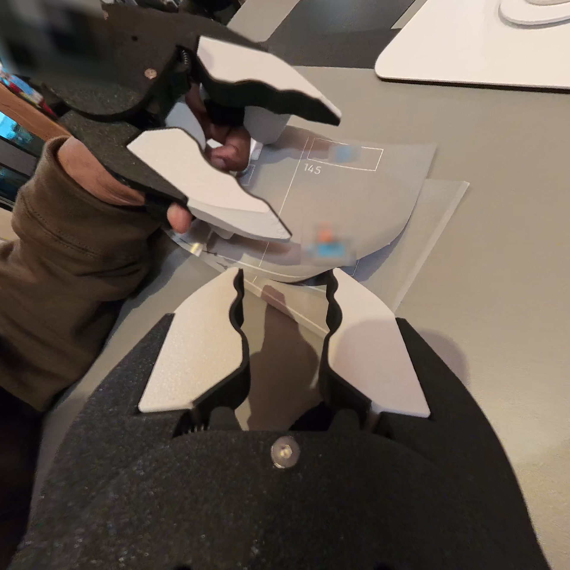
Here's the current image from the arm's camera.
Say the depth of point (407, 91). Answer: about 198 mm
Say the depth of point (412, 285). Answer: about 140 mm
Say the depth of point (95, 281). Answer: about 248 mm
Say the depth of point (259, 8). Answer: about 480 mm
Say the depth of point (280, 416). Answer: about 151 mm
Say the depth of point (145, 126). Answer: about 135 mm
